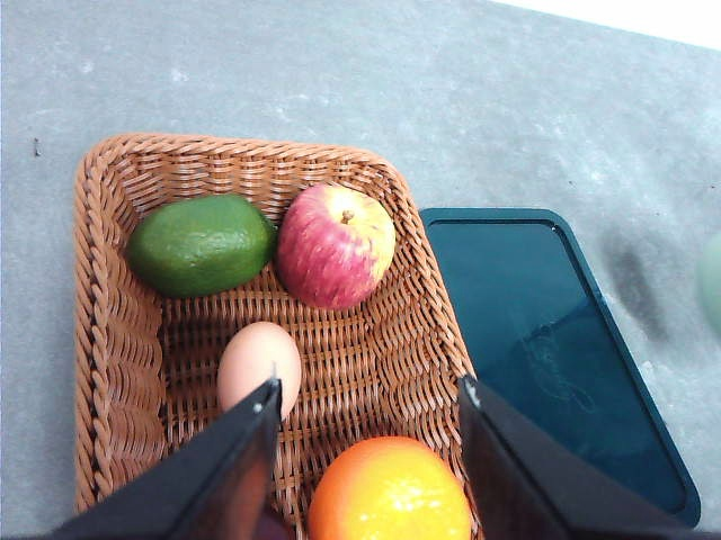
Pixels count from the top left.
Which object, the point at (x=434, y=396) or the point at (x=594, y=353), has more distance to the camera? Reply in plain English.
=> Comparing how far the point at (x=434, y=396) and the point at (x=594, y=353) are from the camera, the farther is the point at (x=594, y=353).
From the point at (x=211, y=189), how far is the point at (x=434, y=396)? Use cm. Round it. Reply in plain English.
=> The Euclidean distance from the point at (x=211, y=189) to the point at (x=434, y=396) measures 19 cm.
Need depth of the point at (x=498, y=369) from the camera. Use cm. Round it. Reply in plain English.
=> The point at (x=498, y=369) lies at roughly 38 cm from the camera.
What's the distance from my viewpoint to the point at (x=696, y=437)? Use cm. Round it. Reply in plain English.
=> The estimated depth of the point at (x=696, y=437) from the camera is 41 cm.
